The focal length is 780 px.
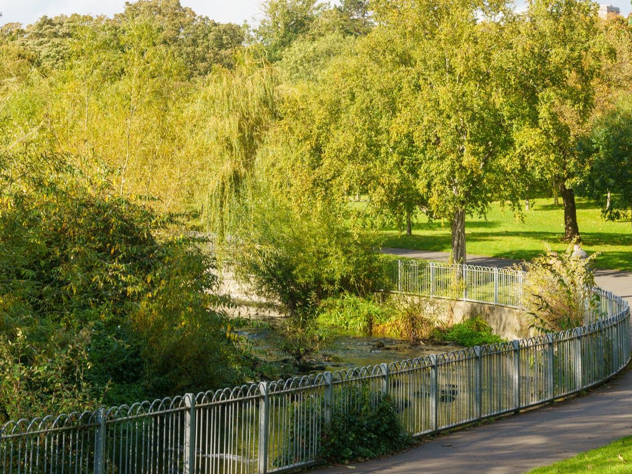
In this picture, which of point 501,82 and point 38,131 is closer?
point 38,131

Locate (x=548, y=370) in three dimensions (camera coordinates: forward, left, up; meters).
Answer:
(14.84, -4.43, -2.54)

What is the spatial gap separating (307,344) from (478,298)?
6.28 metres

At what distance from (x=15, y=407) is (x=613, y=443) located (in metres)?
7.94

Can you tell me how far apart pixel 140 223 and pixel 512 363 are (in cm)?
773

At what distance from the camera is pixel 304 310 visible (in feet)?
91.0

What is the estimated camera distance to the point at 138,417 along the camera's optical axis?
9081 millimetres

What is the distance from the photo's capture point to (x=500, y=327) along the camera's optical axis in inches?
961

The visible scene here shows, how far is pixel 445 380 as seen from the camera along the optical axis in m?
13.1

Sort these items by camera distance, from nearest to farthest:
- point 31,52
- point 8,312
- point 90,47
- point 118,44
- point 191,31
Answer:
1. point 8,312
2. point 90,47
3. point 118,44
4. point 31,52
5. point 191,31

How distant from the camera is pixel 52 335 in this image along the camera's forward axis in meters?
11.0

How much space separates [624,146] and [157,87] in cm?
2020

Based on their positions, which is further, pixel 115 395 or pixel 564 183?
pixel 564 183

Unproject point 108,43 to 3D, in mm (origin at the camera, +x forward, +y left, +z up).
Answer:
(29465, 7911, 7389)

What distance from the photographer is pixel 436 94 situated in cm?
2710

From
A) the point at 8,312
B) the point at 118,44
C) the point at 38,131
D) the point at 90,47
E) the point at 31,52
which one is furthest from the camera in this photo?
the point at 31,52

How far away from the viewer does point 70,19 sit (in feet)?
210

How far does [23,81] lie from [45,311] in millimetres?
30392

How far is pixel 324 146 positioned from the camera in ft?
97.8

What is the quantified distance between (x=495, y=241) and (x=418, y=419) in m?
30.2

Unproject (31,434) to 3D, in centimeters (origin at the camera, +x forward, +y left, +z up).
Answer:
(815, 295, -205)

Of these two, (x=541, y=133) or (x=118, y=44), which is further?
(x=118, y=44)

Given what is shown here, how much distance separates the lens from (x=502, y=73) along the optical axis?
27429mm
